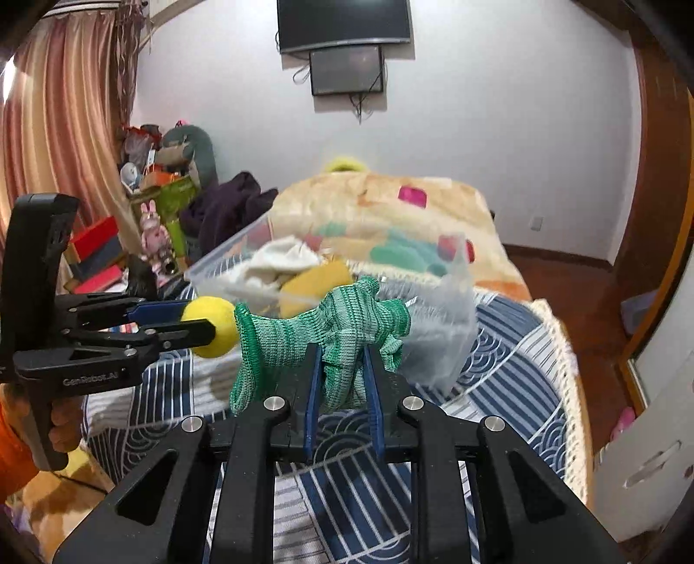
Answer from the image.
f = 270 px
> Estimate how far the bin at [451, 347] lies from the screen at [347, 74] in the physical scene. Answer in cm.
Straight line: 149.0 centimeters.
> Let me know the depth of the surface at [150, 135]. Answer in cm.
134.5 centimeters from the camera.
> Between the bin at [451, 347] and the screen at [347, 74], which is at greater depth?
The screen.
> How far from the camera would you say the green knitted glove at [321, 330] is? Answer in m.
Around 0.128 meters.
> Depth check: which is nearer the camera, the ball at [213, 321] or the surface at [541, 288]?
Closer: the ball at [213, 321]
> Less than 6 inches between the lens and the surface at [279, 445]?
yes
